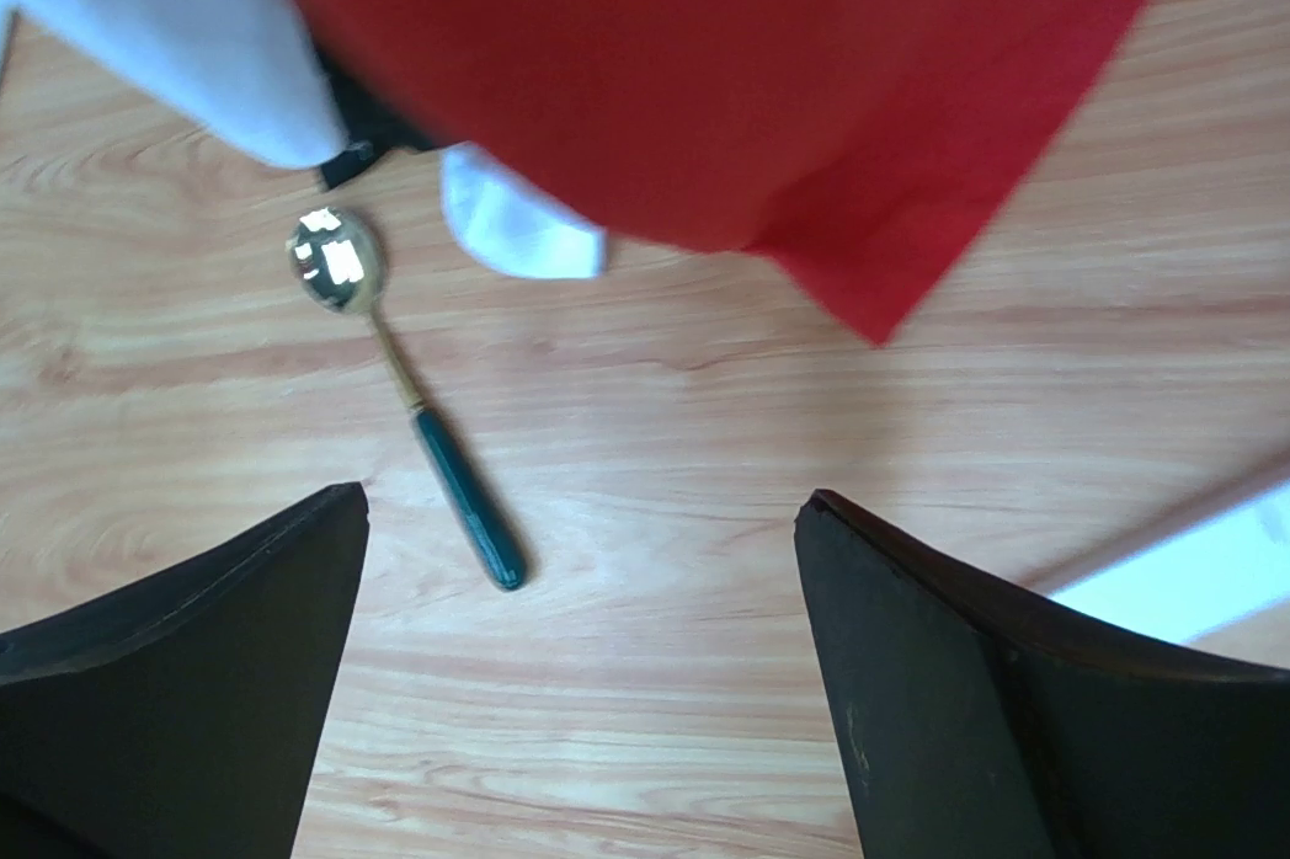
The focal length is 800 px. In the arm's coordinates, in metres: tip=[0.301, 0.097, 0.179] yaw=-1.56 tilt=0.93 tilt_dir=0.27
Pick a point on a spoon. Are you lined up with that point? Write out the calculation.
Spoon: at (404, 389)
Where the gripper would land if lowered straight down: (724, 461)
Offset right in the image ≈ -0.139 m
Offset up in the image ≈ 0.029 m
Image right, in the arm's axes = (cos(yaw), sin(yaw)) = (cos(-1.56), sin(-1.56)) = (0.011, -1.000)
Image up, in the arm's axes = (-sin(yaw), cos(yaw)) = (1.000, 0.011)
Move = offset right * image right + offset up * image up = -0.139 * (0.011, -1.000) + 0.029 * (1.000, 0.011) = (0.027, 0.139) m
Goal = tip + move = (0.301, 0.097) + (0.027, 0.139) = (0.328, 0.236) m
Distance to move = sqrt(0.027^2 + 0.139^2) = 0.142 m
Lined up (within 0.02 m)? 0.142 >= 0.02, so no
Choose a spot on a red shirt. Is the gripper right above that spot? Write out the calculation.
Red shirt: at (728, 102)
Where the gripper would land if lowered straight down: (724, 461)
Offset right in the image ≈ 0.031 m
Offset up in the image ≈ 0.070 m
Image right, in the arm's axes = (cos(yaw), sin(yaw)) = (cos(-1.56), sin(-1.56)) = (0.011, -1.000)
Image up, in the arm's axes = (-sin(yaw), cos(yaw)) = (1.000, 0.011)
Move = offset right * image right + offset up * image up = 0.031 * (0.011, -1.000) + 0.070 * (1.000, 0.011) = (0.070, -0.030) m
Goal = tip + move = (0.301, 0.097) + (0.070, -0.030) = (0.371, 0.067) m
Distance to move = sqrt(0.070^2 + (-0.030)^2) = 0.076 m
Lined up (within 0.02 m)? 0.076 >= 0.02, so no
